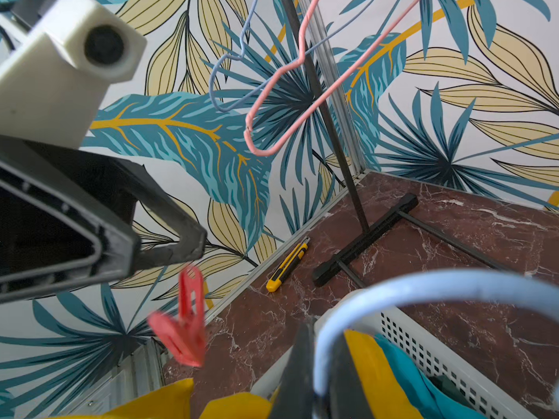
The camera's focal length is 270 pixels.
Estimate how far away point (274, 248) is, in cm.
79.1
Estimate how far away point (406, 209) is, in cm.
64.2
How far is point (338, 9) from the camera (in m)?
0.652
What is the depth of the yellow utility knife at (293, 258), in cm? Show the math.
Real size: about 15.5 cm
Edges: (268, 291), (309, 238)
Size in pixels = sqrt((309 - 268)^2 + (291 - 238)^2) = 67 px
Distance = focal length * real size / size in pixels = 270 * 15.5 / 67 = 62.5 cm
